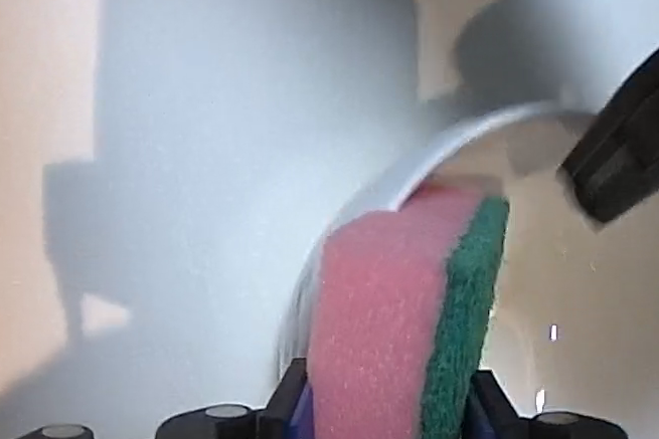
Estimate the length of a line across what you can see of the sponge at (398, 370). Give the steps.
Actual size ~ 2.6 cm
Edges: (308, 353), (467, 384)
Apparent size = sqrt((467 - 308)**2 + (384 - 353)**2) = 162 px
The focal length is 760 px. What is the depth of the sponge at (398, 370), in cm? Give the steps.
Depth = focal length * actual size / apparent size = 760 * 2.6 / 162 = 12.2 cm
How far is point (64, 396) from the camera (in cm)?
21.4
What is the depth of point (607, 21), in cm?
32.0
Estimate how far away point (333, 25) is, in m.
0.254
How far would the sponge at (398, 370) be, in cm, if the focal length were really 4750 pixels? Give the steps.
Depth = focal length * actual size / apparent size = 4750 * 2.6 / 162 = 76.2 cm
